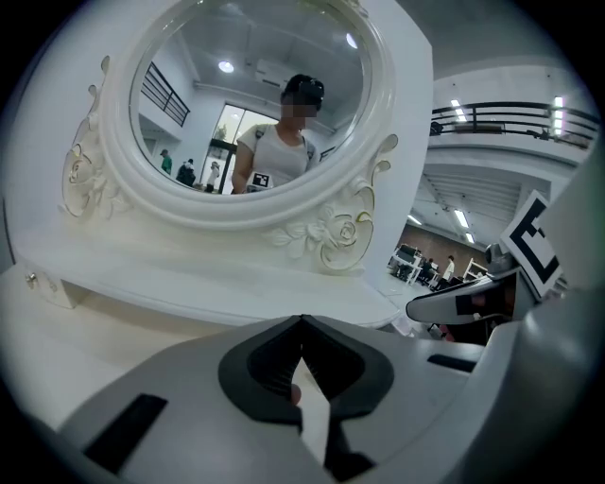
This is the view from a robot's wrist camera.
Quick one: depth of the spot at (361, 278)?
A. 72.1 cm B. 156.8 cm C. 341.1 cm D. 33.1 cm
D
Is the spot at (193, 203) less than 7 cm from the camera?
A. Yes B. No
B
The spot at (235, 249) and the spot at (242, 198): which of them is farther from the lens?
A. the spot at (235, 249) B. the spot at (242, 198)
A
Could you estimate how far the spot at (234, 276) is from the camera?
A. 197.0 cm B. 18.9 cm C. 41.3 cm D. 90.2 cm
B
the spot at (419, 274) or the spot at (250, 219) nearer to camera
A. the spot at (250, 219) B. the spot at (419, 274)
A
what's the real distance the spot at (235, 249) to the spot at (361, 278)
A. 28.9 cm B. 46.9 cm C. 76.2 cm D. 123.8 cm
A
